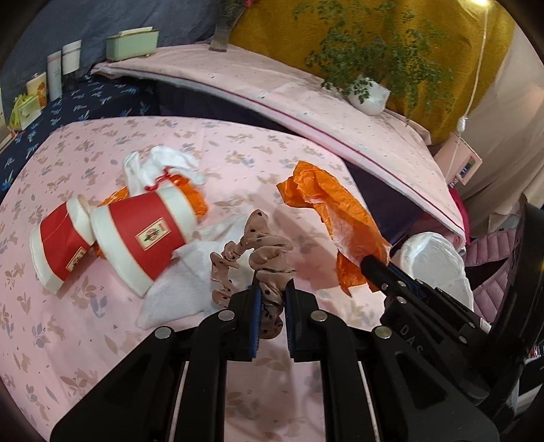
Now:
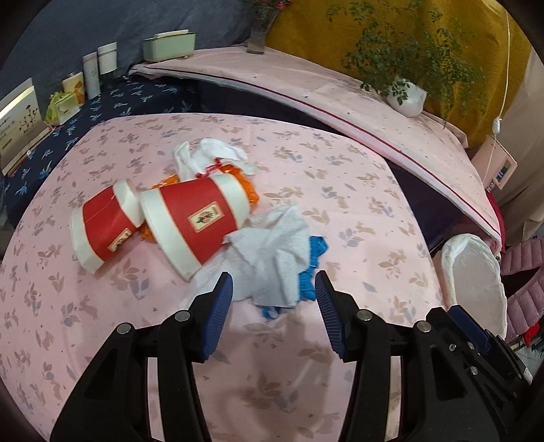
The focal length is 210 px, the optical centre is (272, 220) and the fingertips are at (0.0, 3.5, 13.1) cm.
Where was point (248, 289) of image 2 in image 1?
[200, 303]
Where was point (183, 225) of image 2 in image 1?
[132, 243]
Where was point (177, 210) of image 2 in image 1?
[125, 228]
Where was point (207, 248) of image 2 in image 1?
[157, 264]
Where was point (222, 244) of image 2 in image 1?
[171, 260]
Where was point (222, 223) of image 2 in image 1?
[169, 239]
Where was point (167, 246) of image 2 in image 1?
[118, 264]
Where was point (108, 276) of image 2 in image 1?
[69, 295]
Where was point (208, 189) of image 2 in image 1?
[154, 204]
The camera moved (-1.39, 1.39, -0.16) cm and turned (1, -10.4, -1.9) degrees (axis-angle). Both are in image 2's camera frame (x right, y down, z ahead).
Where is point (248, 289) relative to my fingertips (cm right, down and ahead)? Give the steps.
Same point in image 1: (200, 303)
Lens distortion: too large to triangulate
Depth: about 17.5 cm
Right of the camera: about -2.1 cm
Down from the camera: about 6.0 cm
Offset = (right, down, depth) - fingertips = (-2.1, 6.0, 17.5) - (0.0, 3.5, 13.1) = (-2.1, 2.5, 4.4) cm
Between the fingers? no
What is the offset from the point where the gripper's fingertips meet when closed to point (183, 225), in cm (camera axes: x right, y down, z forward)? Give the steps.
Same point in image 1: (132, 243)
Lens distortion: too large to triangulate
Depth: about 15.7 cm
Right of the camera: about -7.1 cm
Down from the camera: about 0.4 cm
Offset = (right, down, depth) - fingertips = (-7.1, 0.4, 15.7) - (0.0, 3.5, 13.1) = (-7.1, -3.1, 2.6) cm
Between the fingers? no
